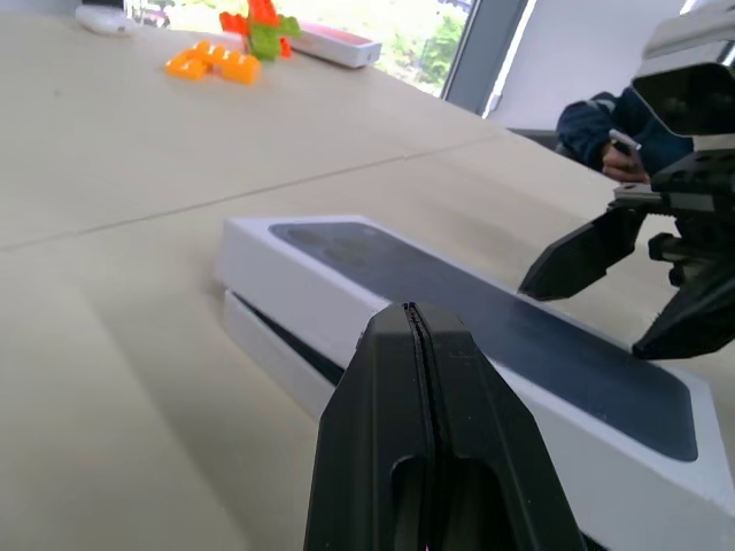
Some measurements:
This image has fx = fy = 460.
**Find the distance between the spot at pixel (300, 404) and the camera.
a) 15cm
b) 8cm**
a)

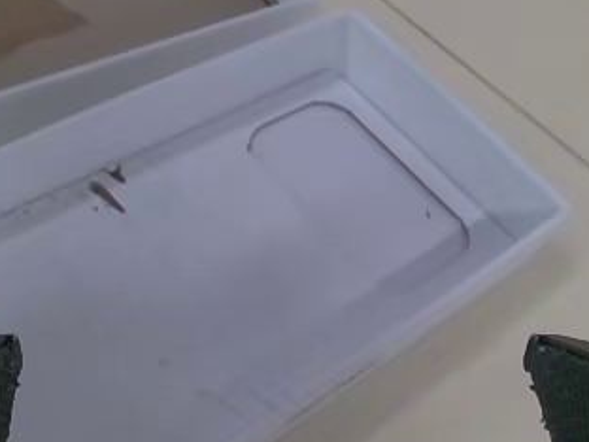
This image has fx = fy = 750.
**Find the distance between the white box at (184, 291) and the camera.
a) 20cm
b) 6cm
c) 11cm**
a)

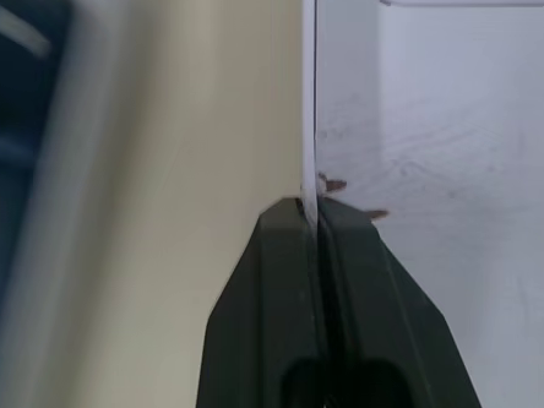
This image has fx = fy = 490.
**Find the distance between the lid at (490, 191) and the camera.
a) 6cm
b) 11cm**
b)

